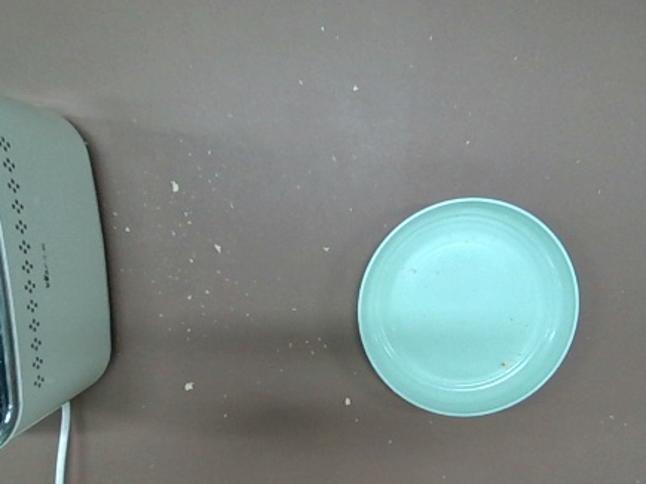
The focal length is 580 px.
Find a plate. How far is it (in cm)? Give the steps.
Position in the image: (468, 299)
Opposite edges: (358, 306), (578, 306)
Size in pixels = 578 - 358 = 220 px
Real size: about 19.9 cm
Distance from the camera = focal length * real size / size in pixels = 580 * 19.9 / 220 = 52.5 cm
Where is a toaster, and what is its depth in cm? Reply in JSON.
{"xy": [0, 165], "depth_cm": 35.6}
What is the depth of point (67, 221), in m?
0.439
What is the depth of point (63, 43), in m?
0.489
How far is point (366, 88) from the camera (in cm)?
49.9
